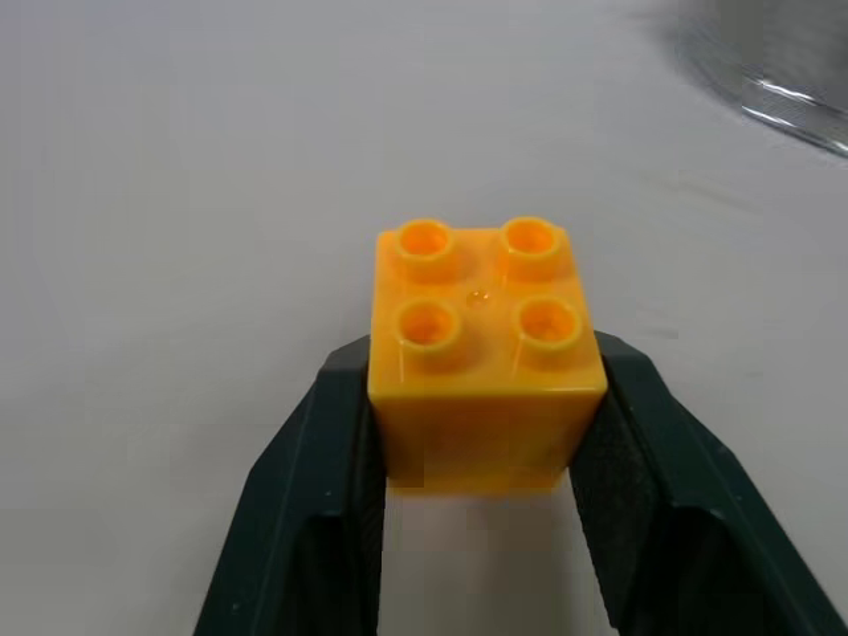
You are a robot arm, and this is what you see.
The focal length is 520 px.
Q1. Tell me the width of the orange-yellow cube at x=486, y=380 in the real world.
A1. 3.2cm

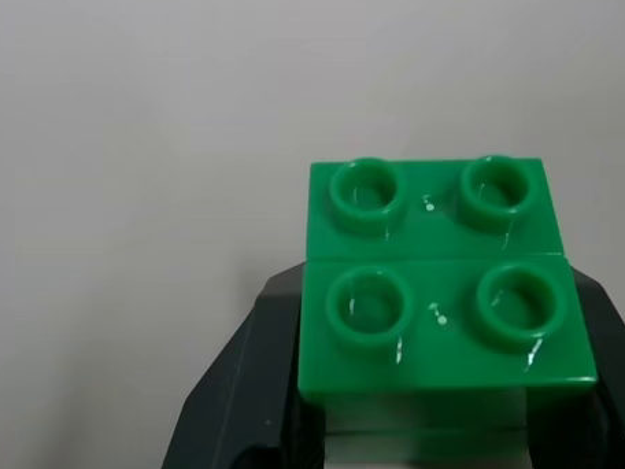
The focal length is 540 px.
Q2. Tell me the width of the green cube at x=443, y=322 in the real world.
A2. 3.5cm

